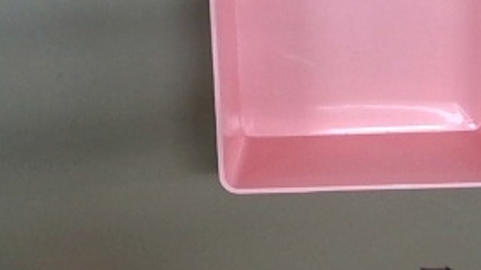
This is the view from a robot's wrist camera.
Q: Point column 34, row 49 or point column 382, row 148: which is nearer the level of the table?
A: point column 34, row 49
